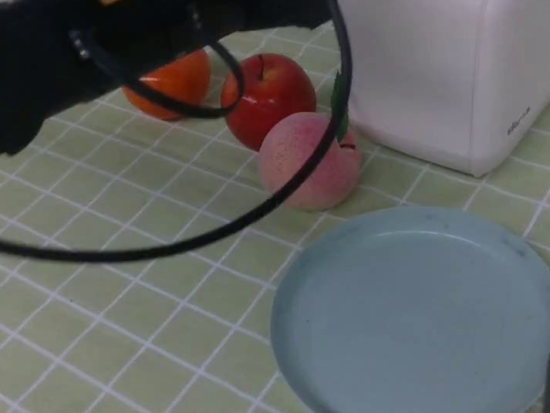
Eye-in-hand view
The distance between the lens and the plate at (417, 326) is forty-five centimetres.
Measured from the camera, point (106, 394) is forty-seven centimetres away.
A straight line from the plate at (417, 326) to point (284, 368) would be nine centimetres long.
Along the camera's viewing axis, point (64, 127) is seventy-one centimetres out.
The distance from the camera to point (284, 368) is forty-four centimetres.
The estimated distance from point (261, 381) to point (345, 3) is twenty-six centimetres.
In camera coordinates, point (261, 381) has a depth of forty-five centimetres.
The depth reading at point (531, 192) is fifty-two centimetres.
